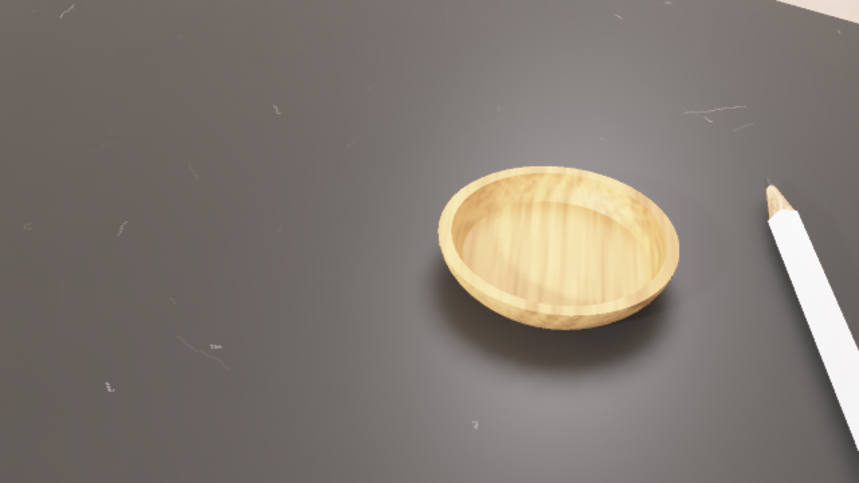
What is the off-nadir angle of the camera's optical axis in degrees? 51°
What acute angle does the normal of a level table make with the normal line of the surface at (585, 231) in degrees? 0°
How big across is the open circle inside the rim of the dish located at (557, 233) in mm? 58 mm
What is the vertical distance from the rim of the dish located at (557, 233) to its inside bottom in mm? 8 mm
